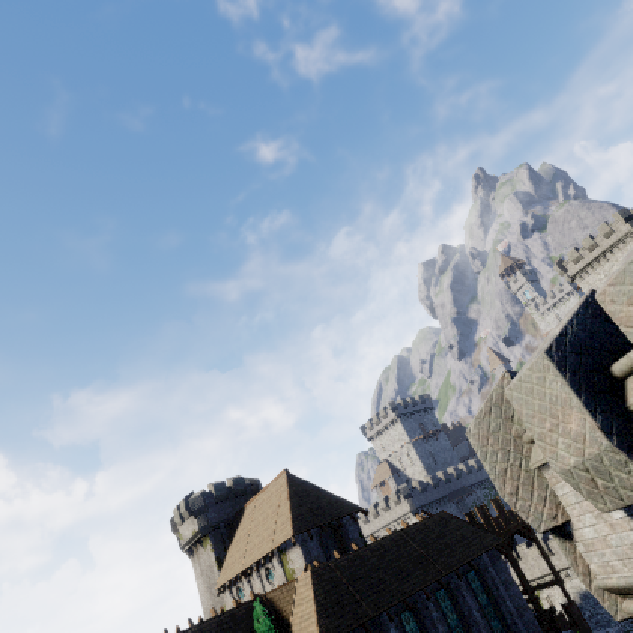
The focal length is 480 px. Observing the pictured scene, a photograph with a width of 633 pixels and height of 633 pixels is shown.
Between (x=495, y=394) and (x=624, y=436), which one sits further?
(x=495, y=394)

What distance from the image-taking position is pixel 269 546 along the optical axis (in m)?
39.5

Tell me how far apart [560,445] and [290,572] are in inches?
1436

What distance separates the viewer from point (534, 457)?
7.68m

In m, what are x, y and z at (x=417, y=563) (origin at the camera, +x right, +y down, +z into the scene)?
(6.10, 14.74, 30.60)

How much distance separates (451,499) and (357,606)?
187ft

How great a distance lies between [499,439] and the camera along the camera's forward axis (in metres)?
8.15

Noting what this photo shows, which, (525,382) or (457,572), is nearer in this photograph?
(525,382)

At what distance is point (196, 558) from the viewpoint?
169 feet

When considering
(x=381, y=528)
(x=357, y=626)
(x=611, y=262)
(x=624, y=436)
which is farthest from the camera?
(x=381, y=528)

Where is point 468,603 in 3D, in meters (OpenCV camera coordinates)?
(8.94, 16.71, 29.95)

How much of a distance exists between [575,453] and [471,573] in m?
30.5

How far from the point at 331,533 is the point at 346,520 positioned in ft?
10.8

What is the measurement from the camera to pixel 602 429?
17.5ft

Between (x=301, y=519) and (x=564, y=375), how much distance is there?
3604cm

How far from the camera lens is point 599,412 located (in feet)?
17.7

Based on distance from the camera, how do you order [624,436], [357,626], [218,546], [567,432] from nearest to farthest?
[624,436], [567,432], [357,626], [218,546]

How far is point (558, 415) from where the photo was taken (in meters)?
5.91

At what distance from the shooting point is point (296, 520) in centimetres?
3807

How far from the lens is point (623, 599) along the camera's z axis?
7114 millimetres

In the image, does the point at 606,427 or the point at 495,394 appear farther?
the point at 495,394

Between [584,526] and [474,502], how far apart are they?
8310 cm

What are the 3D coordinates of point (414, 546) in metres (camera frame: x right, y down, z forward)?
(6.17, 14.33, 31.82)
